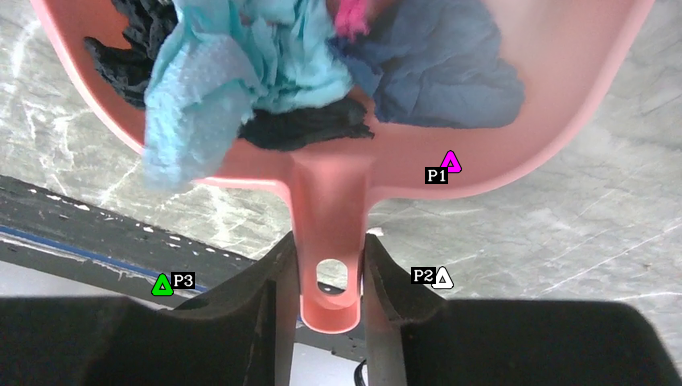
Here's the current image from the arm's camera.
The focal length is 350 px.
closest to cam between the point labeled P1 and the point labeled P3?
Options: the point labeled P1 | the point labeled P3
the point labeled P1
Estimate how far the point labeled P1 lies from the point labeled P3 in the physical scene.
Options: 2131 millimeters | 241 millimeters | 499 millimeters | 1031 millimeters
241 millimeters
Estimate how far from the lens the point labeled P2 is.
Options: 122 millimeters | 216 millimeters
216 millimeters
